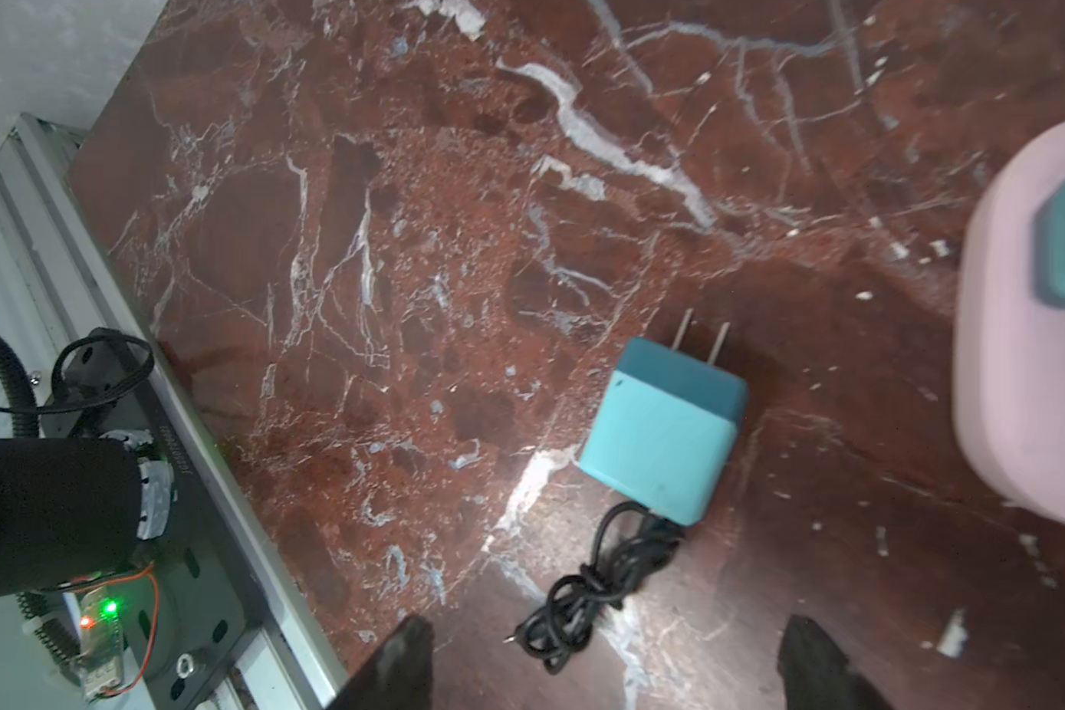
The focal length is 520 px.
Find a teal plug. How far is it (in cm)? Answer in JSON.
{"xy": [672, 405], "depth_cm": 15.8}
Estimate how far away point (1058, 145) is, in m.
0.132
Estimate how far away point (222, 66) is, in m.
0.310
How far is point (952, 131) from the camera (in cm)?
16.7
